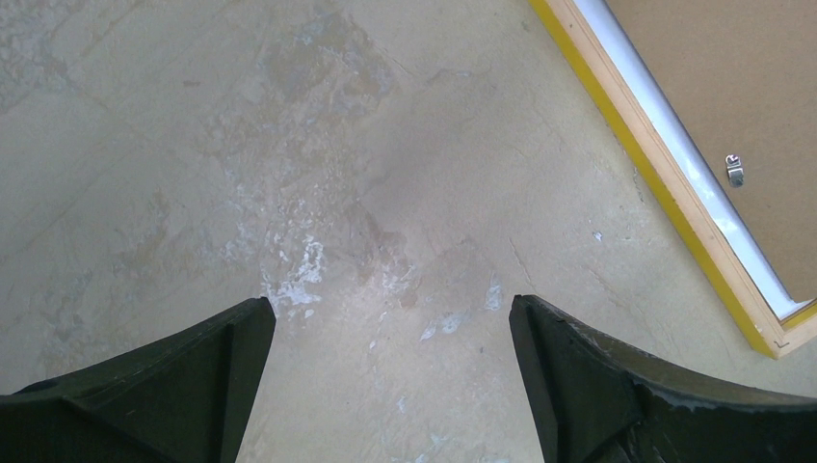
* **the brown backing board at column 727, row 50 approach-axis distance ahead of gripper (cm):** 20
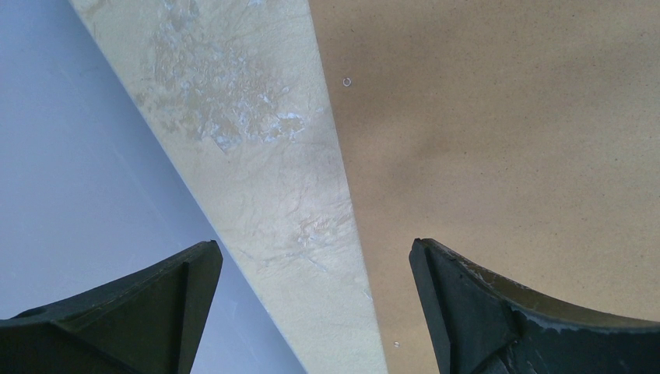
* **the brown backing board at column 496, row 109 approach-axis distance ahead of gripper (cm):** 6
